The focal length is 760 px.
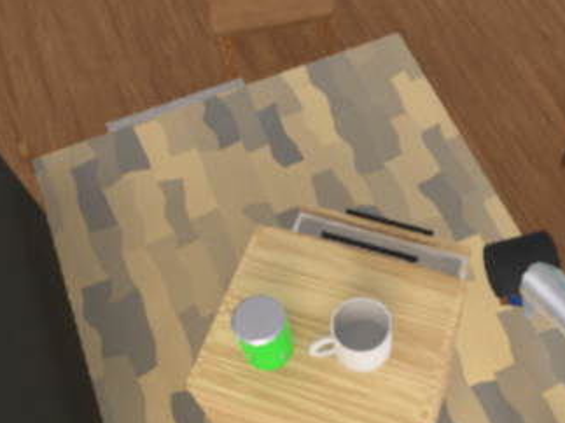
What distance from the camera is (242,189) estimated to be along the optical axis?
1886mm

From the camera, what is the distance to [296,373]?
3.588 feet

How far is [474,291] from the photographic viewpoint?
1.667m

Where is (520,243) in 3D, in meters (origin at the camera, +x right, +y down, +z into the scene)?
(0.309, 0.041, 0.970)

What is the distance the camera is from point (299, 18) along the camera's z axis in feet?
9.015

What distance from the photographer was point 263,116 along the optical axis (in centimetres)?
199.8

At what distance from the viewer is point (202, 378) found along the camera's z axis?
110.8cm

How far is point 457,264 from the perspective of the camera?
131.6 centimetres

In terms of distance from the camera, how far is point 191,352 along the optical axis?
1.677 m

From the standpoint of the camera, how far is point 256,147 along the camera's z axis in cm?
194.8
